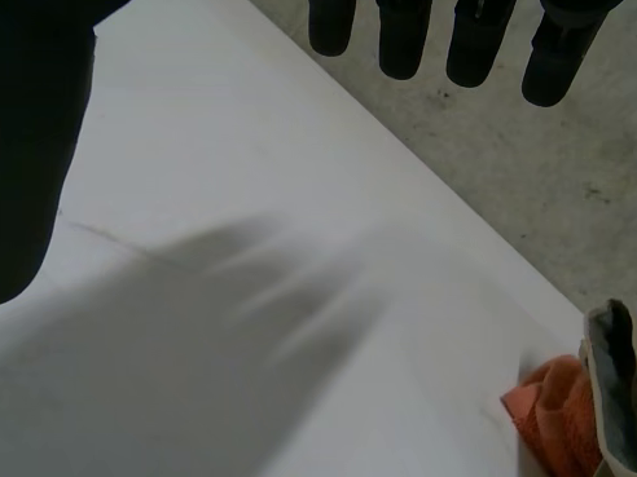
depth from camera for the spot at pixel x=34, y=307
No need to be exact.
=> 15 cm from the camera.
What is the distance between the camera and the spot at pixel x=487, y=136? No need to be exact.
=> Maybe 62 cm.
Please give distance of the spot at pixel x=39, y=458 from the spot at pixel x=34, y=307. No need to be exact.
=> I get 5 cm.
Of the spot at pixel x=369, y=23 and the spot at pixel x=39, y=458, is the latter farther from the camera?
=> no
